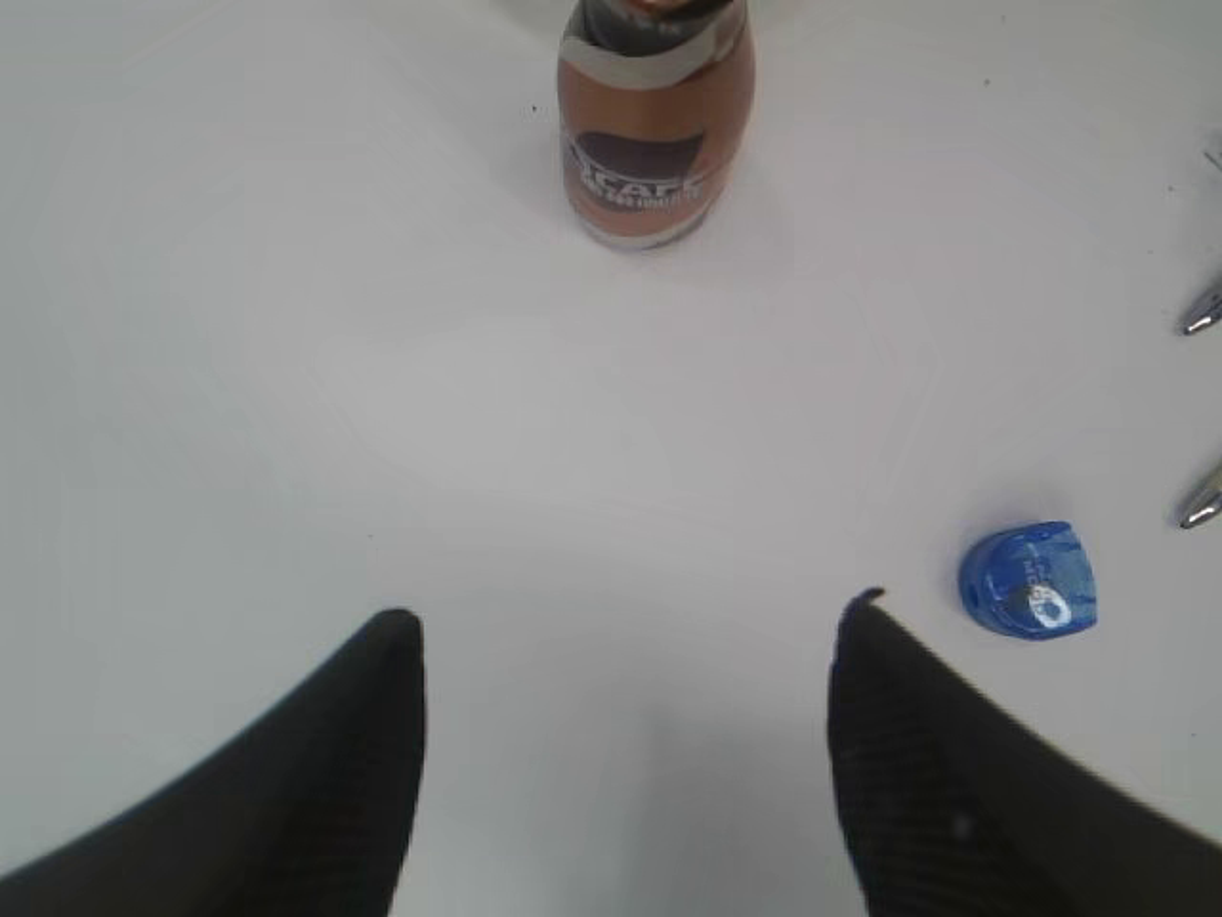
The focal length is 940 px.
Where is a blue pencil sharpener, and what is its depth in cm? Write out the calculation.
Location: (1032, 583)
Edge pixels: (1014, 528), (1038, 640)
Span in pixels = sqrt((1038 - 1014)^2 + (640 - 528)^2) = 115 px
Actual span ≈ 3.7 cm
Depth = focal length * actual span / span in pixels = 940 * 3.7 / 115 = 30.2 cm
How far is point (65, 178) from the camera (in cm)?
33.9
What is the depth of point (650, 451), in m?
0.331
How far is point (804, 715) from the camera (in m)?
0.321
